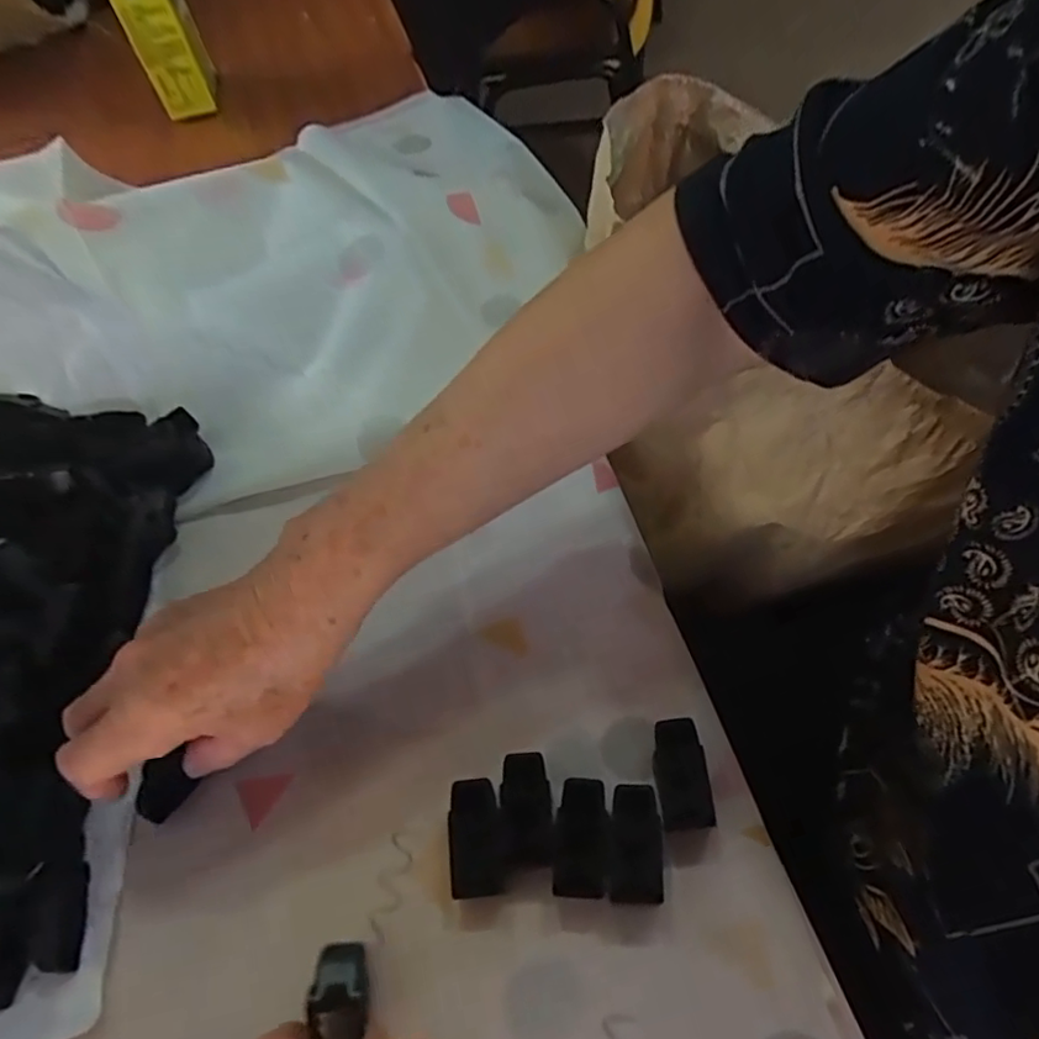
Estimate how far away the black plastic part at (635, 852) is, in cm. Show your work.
Endpoints: (635, 784), (635, 905)
Physical span ≈ 5.4 cm
Apparent span = 905 - 784 = 121 px
Focal length ≈ 700 px
Depth = focal length · physical span / apparent span = 700 · 5.4 / 121 = 31.2 cm
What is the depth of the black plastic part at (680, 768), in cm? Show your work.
Endpoints: (670, 719), (691, 831)
Physical span ≈ 5.3 cm
Apparent span = √((691 - 670)² + (831 - 719)²) = 114 px
Depth = focal length · physical span / apparent span = 700 · 5.3 / 114 = 32.5 cm
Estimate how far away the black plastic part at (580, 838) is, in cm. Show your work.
Endpoints: (582, 778), (578, 899)
Physical span ≈ 5.4 cm
Apparent span = √((582 - 578)² + (899 - 778)²) = 121 px
Depth = focal length · physical span / apparent span = 700 · 5.4 / 121 = 31.2 cm
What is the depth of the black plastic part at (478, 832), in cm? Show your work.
Endpoints: (472, 778), (482, 899)
Physical span ≈ 5.5 cm
Apparent span = √((482 - 472)² + (899 - 778)²) = 121 px
Depth = focal length · physical span / apparent span = 700 · 5.5 / 121 = 31.8 cm
